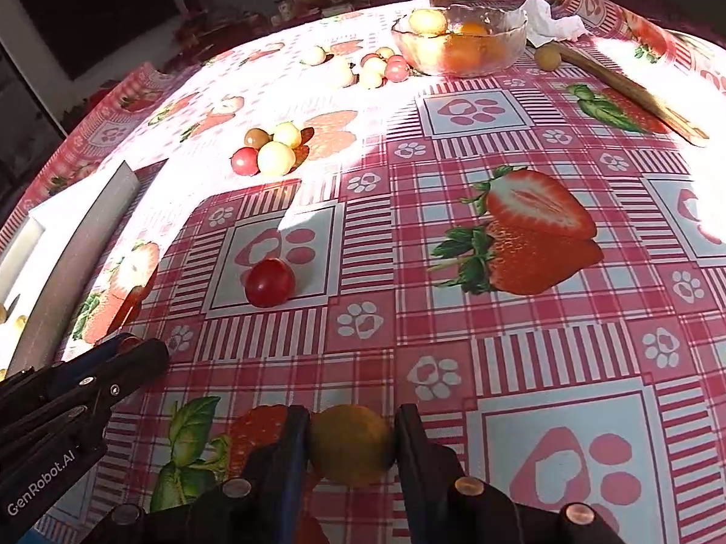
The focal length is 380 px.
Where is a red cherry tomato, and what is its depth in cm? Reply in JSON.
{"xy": [269, 285], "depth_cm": 16.1}
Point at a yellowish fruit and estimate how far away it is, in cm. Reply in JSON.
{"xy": [351, 441], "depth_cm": 10.6}
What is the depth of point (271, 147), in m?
0.221
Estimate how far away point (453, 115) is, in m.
0.226
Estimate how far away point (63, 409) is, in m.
0.109
